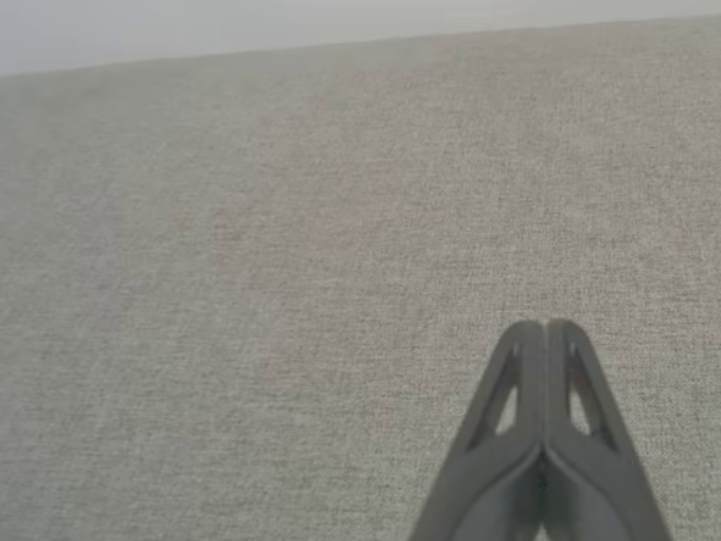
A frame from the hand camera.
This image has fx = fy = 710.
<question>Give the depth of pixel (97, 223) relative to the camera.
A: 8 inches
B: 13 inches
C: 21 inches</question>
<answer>B: 13 inches</answer>
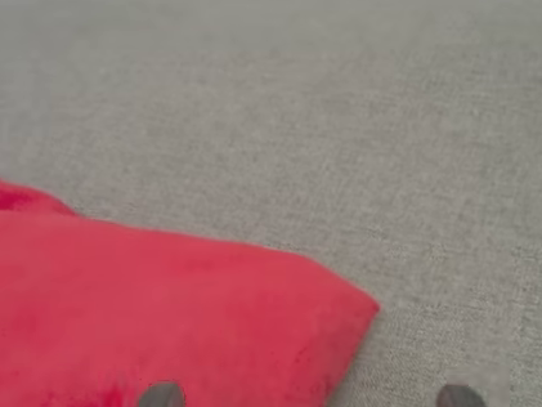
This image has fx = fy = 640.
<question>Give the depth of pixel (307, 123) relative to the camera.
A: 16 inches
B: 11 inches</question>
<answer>B: 11 inches</answer>
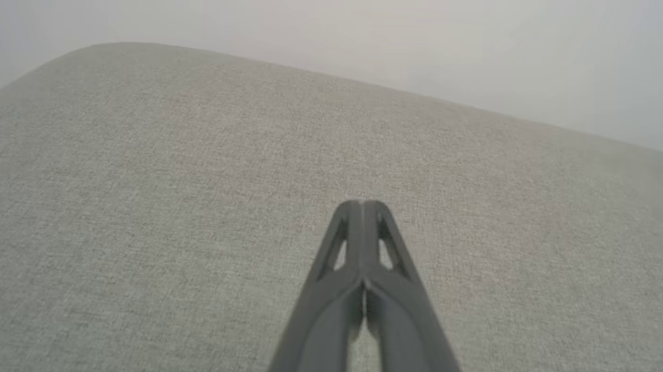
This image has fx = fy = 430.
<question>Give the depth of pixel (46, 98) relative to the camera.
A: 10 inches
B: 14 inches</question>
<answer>B: 14 inches</answer>
